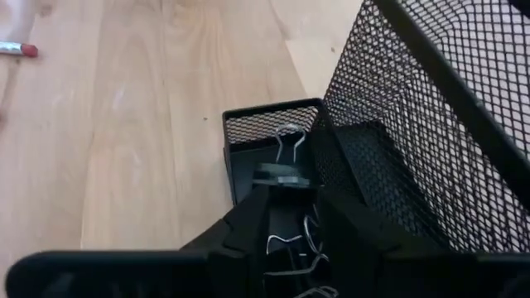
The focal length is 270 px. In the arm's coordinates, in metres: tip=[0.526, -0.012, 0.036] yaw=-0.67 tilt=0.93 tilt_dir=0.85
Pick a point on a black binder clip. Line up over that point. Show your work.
Black binder clip: at (281, 175)
Where the gripper would land: (281, 224)
Gap right in the image ≈ -0.001 m
Gap up in the image ≈ 0.024 m
Image right, in the arm's axes = (cos(yaw), sin(yaw)) = (cos(-0.67), sin(-0.67)) = (0.784, -0.621)
Image up, in the arm's axes = (-sin(yaw), cos(yaw)) = (0.621, 0.784)
Move = gap right × image right + gap up × image up = -0.001 × (0.784, -0.621) + 0.024 × (0.621, 0.784) = (0.014, 0.019) m
Target = tip + move = (0.526, -0.012) + (0.014, 0.019) = (0.540, 0.007) m
Distance to move = √(0.014² + 0.019²) = 0.024 m
Already lined up (within 0.02 m)? 0.024 ≥ 0.02, so no
